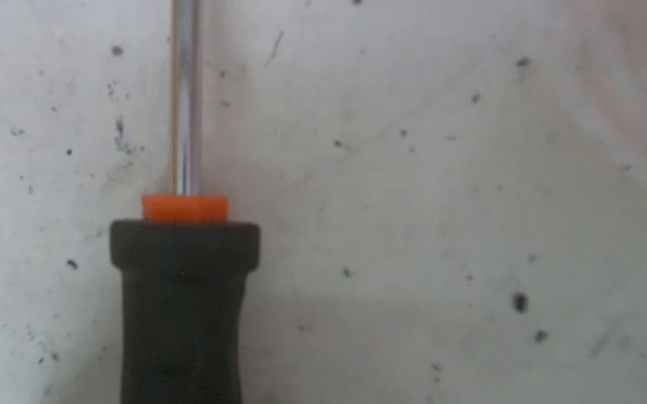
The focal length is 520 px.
> Is the point at (627, 33) less than 20 centimetres from the camera?
A: Yes
B: No
A: Yes
> Give me the direct distance from the point at (627, 33) to the point at (250, 370).
A: 5.9 centimetres
B: 8.5 centimetres
B: 8.5 centimetres
> For the log: distance between the point at (43, 192) and the point at (307, 348)?
A: 5.9 centimetres
B: 8.8 centimetres
C: 4.0 centimetres
A: 5.9 centimetres
> At what distance from the camera does the point at (250, 370) appear?
A: 2.9 centimetres
B: 10.1 centimetres
C: 5.4 centimetres
D: 18.9 centimetres
B: 10.1 centimetres
> Distance of the point at (246, 190) from the lens?
A: 21.6 centimetres
B: 9.9 centimetres
B: 9.9 centimetres
> The point at (246, 190) to the point at (142, 52), how far? (in centimetres)
3.2 centimetres
> What's the distance to the point at (43, 192) from the camera position?
A: 15.2 centimetres
B: 9.1 centimetres
C: 25.2 centimetres
B: 9.1 centimetres
